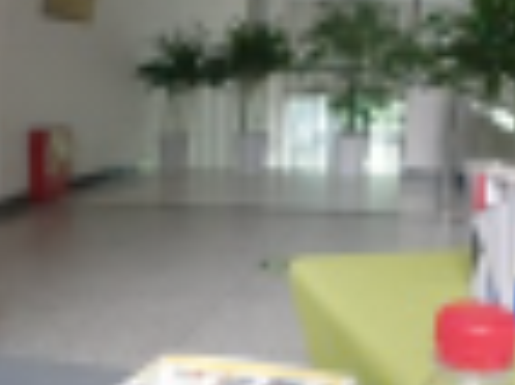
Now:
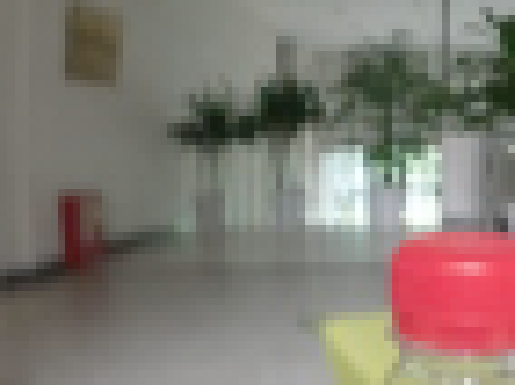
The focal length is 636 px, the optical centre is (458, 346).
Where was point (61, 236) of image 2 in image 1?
[28, 172]
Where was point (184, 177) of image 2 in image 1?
[151, 117]
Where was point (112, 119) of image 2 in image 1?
[84, 57]
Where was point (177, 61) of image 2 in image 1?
[151, 2]
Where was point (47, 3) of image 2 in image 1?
out of view
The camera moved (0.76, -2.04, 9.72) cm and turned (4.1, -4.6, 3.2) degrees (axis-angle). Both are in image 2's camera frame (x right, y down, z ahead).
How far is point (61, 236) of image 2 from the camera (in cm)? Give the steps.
Match in image 1: (28, 172)
Lens distortion: too large to triangulate
Depth by eye: about 419.7 cm
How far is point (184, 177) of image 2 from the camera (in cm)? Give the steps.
Match in image 1: (151, 117)
Lens distortion: too large to triangulate
Depth by eye: about 596.7 cm
